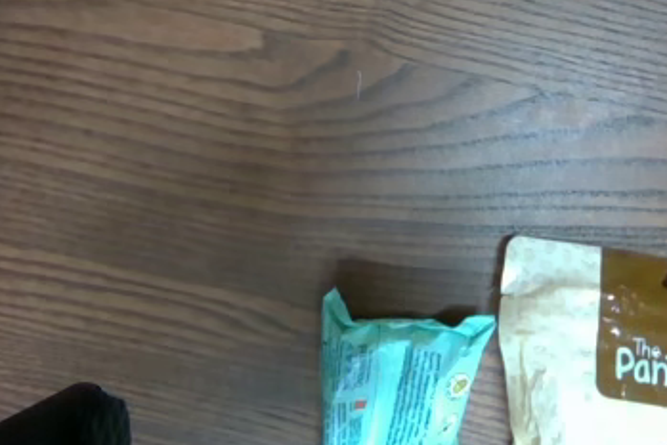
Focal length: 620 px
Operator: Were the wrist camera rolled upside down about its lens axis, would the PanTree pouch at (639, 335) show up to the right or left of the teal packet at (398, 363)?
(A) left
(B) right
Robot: A
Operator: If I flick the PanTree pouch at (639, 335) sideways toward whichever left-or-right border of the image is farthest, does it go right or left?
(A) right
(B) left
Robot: B
